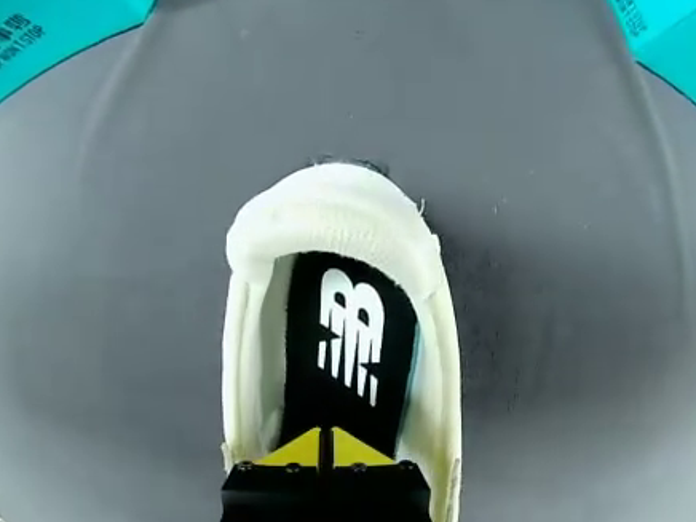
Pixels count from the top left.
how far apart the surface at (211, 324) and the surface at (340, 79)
Approximately 161 mm.
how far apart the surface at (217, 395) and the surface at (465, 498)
Approximately 179 mm.
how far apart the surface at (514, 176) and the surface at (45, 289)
Approximately 338 mm.
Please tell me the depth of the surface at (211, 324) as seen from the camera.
About 178 mm from the camera.
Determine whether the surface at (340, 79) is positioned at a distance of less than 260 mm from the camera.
yep
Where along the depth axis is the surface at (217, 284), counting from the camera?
Around 178 mm.
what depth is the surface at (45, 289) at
About 183 mm.
